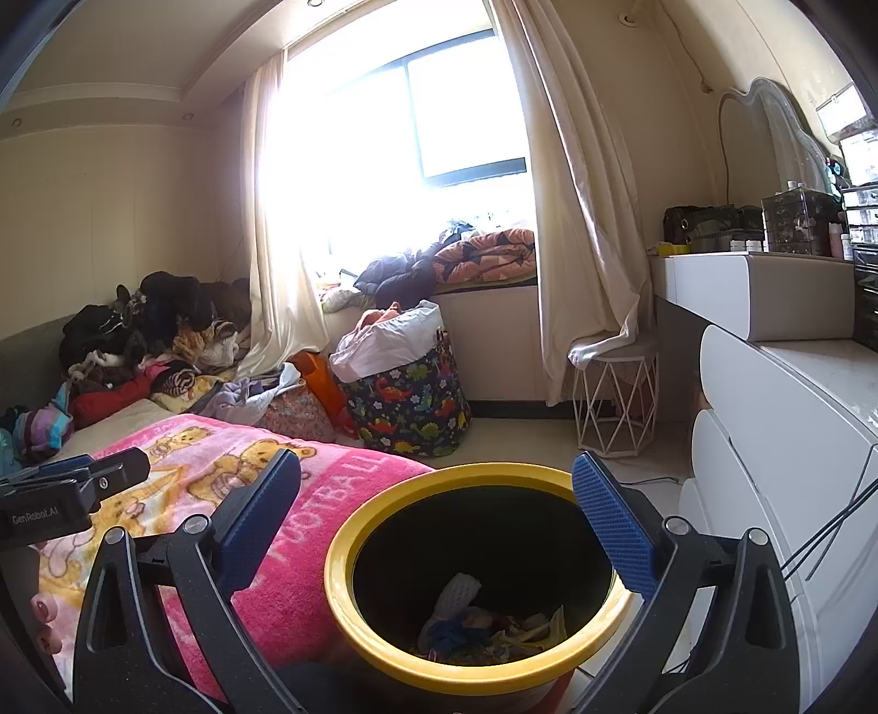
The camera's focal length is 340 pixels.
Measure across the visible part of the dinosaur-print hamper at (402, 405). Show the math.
Physical size ~ 50.6 cm
Edges: (354, 422), (460, 386)
Apparent size = sqrt((460 - 354)**2 + (422 - 386)**2) = 112 px
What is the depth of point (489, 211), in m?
2.11
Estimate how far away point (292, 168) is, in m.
1.79
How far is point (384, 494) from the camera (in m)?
0.35
